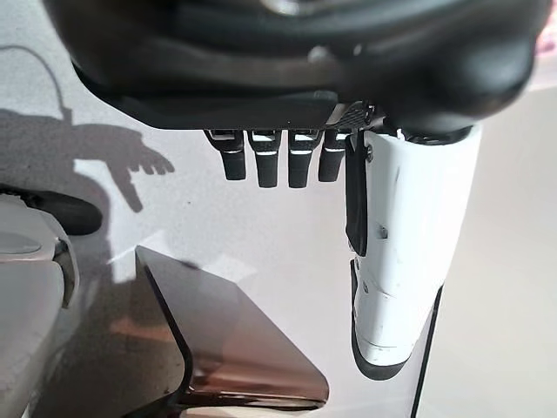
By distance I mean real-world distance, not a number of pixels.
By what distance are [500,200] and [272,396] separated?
4.443 feet

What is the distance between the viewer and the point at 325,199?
93.6cm

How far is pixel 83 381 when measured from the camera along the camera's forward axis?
543 millimetres

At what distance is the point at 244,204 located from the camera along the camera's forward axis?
2.442 feet

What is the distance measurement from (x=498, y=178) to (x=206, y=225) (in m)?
1.310

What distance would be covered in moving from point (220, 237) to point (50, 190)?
1.119 ft

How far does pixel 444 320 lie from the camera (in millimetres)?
1379

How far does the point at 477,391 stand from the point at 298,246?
1.079 metres

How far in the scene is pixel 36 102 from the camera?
48.0 centimetres

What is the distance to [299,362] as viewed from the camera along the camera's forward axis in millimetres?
442

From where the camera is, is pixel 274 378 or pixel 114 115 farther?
pixel 114 115

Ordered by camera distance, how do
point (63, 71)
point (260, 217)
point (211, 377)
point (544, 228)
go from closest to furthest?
1. point (211, 377)
2. point (63, 71)
3. point (260, 217)
4. point (544, 228)

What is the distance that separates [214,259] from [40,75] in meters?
0.479

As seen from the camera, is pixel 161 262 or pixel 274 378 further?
pixel 161 262

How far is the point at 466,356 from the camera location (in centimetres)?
127.2

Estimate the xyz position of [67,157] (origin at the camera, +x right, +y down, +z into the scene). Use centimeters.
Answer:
(-38.6, -8.5, 50.9)

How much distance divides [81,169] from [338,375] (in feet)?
3.378

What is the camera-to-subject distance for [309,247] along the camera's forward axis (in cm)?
90.5

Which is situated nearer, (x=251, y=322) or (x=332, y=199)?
(x=251, y=322)

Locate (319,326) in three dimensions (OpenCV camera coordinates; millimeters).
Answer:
(117, 410, 960)

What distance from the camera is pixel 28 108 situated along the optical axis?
0.475 meters

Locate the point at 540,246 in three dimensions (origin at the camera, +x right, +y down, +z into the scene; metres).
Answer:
(1.017, 0.163, 1.133)

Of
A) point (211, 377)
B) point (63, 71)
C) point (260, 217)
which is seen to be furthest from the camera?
point (260, 217)
